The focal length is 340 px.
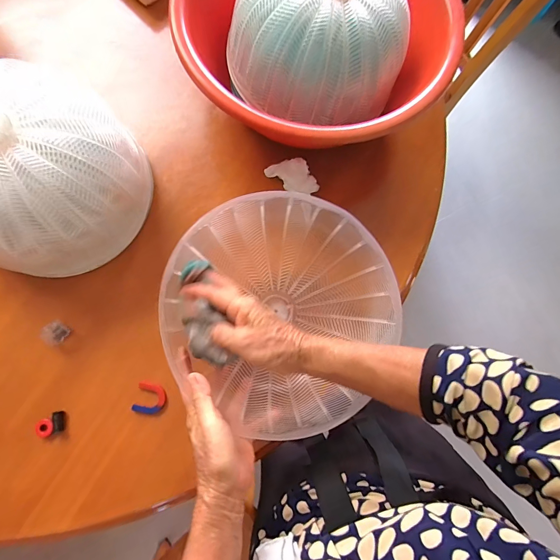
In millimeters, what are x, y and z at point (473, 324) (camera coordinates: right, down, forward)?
(728, 166, 1269)

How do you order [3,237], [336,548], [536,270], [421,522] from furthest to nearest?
[536,270], [3,237], [336,548], [421,522]

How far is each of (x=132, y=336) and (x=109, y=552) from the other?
1.285m

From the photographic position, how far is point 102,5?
0.561m

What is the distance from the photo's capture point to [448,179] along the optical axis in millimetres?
1404

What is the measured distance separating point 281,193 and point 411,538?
0.319m

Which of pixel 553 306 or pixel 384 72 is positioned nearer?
pixel 384 72

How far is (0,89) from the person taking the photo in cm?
35.3

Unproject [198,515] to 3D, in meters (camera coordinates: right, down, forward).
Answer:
(-0.069, 0.200, 0.286)

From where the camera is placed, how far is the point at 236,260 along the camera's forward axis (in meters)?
0.446

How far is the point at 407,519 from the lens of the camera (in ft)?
0.824

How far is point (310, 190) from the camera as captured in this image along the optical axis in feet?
1.596

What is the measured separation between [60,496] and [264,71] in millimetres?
574

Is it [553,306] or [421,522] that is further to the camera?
[553,306]

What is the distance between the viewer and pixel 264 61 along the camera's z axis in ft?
1.339

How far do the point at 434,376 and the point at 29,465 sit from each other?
1.564 feet

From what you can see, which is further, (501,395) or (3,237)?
(3,237)

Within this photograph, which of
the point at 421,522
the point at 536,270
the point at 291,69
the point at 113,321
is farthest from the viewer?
the point at 536,270

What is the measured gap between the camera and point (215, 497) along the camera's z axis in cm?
29.0

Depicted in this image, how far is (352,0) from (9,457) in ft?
2.227

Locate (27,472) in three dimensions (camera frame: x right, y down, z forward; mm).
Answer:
(-308, 234, 411)

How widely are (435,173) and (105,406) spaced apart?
1.873 feet

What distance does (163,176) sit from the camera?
505 millimetres
